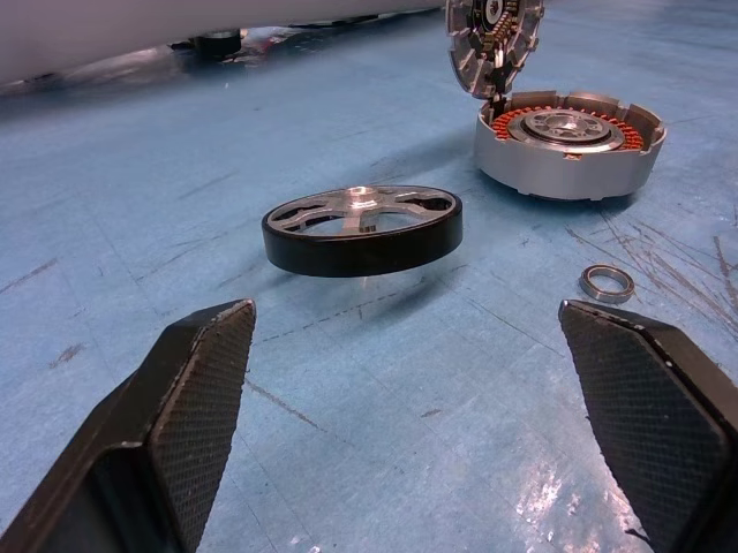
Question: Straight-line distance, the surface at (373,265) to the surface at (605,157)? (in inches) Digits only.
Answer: 5.3

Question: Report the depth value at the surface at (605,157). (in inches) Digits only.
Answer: 8.4

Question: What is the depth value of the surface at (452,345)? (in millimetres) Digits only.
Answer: 168

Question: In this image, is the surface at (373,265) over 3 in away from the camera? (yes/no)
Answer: yes

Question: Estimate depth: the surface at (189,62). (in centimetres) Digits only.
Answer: 48.7

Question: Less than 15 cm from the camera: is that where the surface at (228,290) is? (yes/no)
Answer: no

